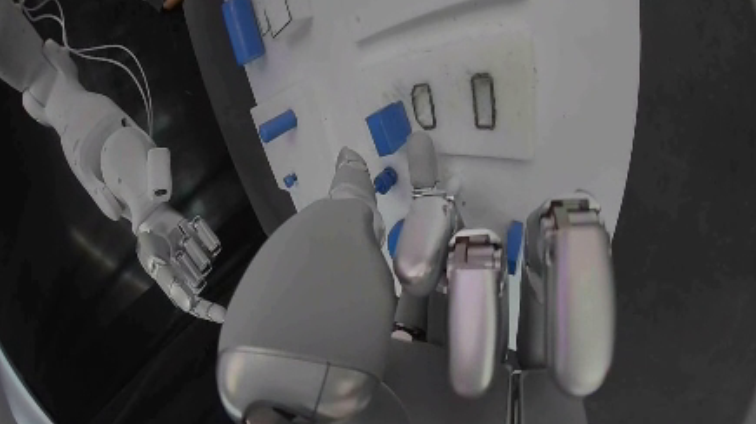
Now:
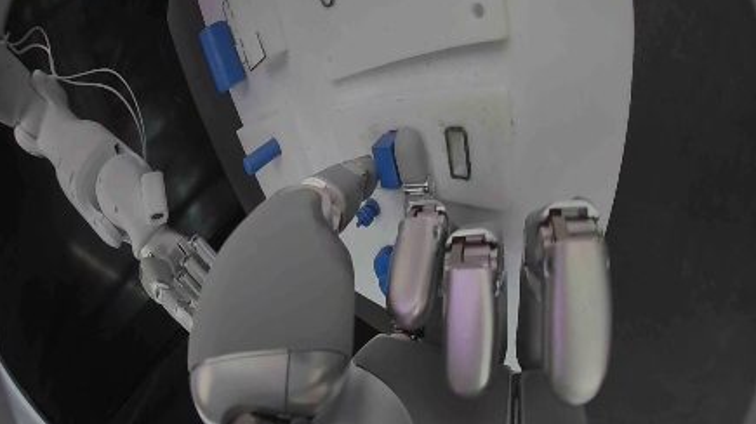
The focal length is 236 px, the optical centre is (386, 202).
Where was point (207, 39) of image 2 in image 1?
[229, 9]
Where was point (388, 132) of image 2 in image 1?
[412, 89]
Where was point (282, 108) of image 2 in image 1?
[301, 79]
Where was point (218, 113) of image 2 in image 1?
[230, 95]
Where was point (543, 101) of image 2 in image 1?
[563, 48]
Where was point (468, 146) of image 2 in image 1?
[494, 93]
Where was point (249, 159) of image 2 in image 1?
[261, 128]
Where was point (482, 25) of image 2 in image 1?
out of view
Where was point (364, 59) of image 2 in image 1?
[392, 15]
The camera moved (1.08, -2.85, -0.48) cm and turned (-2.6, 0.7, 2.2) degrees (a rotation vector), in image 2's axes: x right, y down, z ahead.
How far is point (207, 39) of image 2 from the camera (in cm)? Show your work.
Match in image 1: (229, 9)
Lens distortion: too large to triangulate
Depth ≈ 17.3 cm
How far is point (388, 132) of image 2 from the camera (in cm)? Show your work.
Match in image 1: (412, 89)
Lens distortion: too large to triangulate
Depth ≈ 13.3 cm
